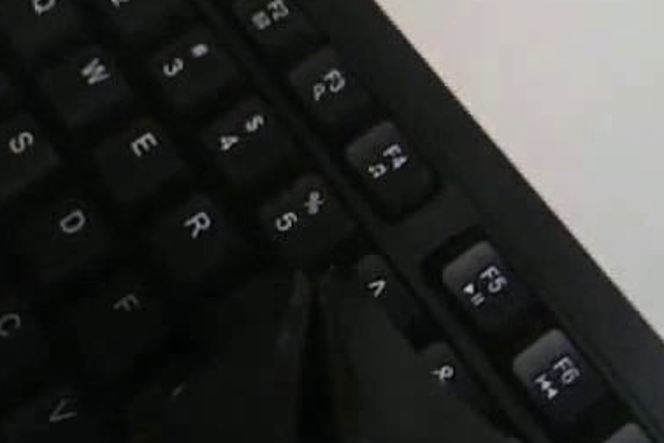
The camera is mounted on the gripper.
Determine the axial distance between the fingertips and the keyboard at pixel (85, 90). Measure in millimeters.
62
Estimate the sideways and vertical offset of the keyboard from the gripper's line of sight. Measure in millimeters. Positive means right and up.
-43, +22
